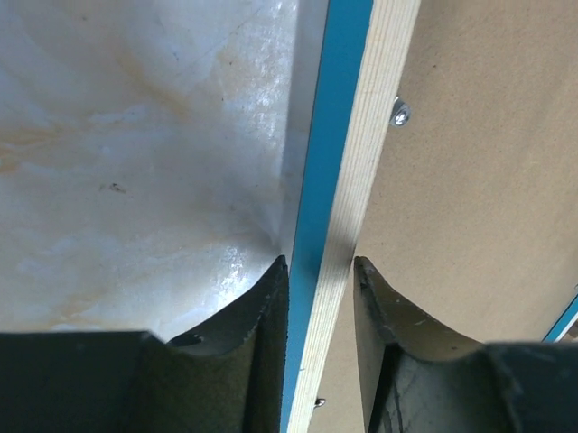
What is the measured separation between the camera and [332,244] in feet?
0.458

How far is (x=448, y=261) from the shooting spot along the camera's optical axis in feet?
0.669

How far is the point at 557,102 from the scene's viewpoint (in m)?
0.168

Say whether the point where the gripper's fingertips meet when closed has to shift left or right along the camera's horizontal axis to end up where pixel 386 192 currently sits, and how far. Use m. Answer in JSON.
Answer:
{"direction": "right", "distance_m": 0.025}

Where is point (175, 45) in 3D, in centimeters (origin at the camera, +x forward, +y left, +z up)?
(9.7, 2.7, 4.1)

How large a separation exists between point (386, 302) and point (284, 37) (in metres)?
0.075

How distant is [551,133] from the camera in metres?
0.180

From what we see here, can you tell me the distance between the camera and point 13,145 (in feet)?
0.313

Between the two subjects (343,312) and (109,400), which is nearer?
(109,400)

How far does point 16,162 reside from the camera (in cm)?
9.8

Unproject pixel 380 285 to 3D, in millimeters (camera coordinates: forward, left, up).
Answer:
(109, -26, -20)

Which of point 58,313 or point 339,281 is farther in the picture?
point 339,281

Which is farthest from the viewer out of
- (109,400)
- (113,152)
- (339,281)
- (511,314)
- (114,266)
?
(511,314)

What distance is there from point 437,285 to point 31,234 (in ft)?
0.622

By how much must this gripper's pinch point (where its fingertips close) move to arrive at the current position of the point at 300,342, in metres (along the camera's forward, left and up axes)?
(0.016, 0.008, -0.034)

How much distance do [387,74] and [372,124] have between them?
1.5 centimetres

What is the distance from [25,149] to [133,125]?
24 millimetres

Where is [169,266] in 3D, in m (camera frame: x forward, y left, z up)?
(0.135, 0.040, -0.017)

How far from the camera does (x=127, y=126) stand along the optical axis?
10.3 centimetres

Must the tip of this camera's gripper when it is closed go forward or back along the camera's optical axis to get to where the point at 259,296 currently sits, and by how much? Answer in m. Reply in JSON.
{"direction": "back", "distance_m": 0.045}

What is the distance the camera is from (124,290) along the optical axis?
0.133 m

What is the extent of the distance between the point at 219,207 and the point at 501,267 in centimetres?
19.8

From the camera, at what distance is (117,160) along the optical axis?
107mm

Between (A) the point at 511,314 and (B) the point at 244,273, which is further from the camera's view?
(A) the point at 511,314

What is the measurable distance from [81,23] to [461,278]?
21.5cm

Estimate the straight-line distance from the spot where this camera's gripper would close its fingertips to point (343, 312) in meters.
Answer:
0.047

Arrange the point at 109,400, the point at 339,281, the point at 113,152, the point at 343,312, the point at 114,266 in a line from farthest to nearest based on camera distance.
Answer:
1. the point at 343,312
2. the point at 339,281
3. the point at 114,266
4. the point at 113,152
5. the point at 109,400
